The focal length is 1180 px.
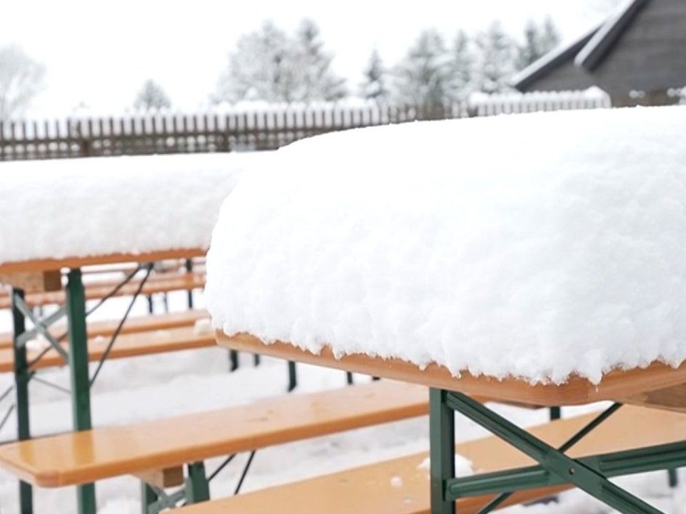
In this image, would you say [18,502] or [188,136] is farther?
[188,136]

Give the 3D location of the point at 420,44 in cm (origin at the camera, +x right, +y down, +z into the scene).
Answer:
(304, -840, 4690)

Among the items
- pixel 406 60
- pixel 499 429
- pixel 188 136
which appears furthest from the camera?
pixel 406 60

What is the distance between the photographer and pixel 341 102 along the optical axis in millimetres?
20209

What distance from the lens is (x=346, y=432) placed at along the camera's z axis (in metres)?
5.43

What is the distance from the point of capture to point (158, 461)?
2.99 m

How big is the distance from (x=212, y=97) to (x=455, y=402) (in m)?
46.9

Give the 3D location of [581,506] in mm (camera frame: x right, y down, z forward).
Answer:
(843, 884, 4240)

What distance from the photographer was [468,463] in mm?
2938

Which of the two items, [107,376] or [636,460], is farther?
[107,376]

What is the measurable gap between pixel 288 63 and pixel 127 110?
1138 inches

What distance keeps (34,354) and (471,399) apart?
142 inches

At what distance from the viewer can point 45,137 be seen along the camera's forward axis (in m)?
16.9

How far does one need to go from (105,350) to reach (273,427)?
1.33 meters

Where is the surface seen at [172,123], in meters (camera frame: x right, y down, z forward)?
(-2.61, -2.05, 18.03)

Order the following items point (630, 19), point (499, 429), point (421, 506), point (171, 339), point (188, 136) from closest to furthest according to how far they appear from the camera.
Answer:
1. point (499, 429)
2. point (421, 506)
3. point (171, 339)
4. point (188, 136)
5. point (630, 19)

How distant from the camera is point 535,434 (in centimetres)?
326

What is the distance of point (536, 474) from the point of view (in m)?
2.03

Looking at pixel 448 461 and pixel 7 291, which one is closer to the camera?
pixel 448 461

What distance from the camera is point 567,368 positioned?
52.2 inches

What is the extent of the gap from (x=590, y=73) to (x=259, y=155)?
78.6 ft

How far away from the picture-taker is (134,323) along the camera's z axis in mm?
5583

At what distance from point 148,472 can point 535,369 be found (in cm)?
192
